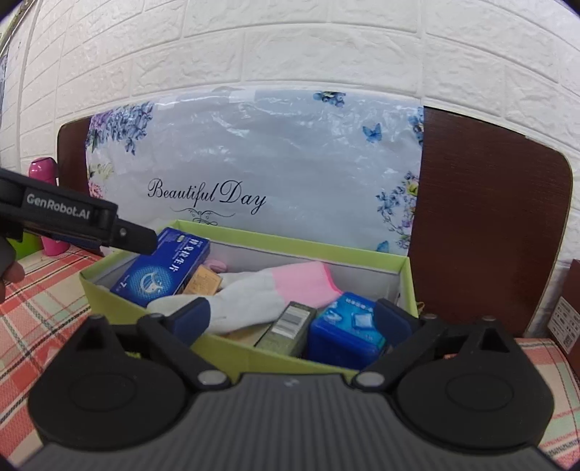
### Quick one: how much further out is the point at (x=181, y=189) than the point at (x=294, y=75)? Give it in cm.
Around 5.4 centimetres, I think.

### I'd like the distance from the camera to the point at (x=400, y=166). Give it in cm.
Roughly 23.7 centimetres.

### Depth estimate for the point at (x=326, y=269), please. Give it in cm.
Depth: 25.2 centimetres.

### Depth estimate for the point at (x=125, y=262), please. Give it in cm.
23.9 centimetres or so.

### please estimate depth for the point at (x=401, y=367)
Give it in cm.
6.0 centimetres, roughly.

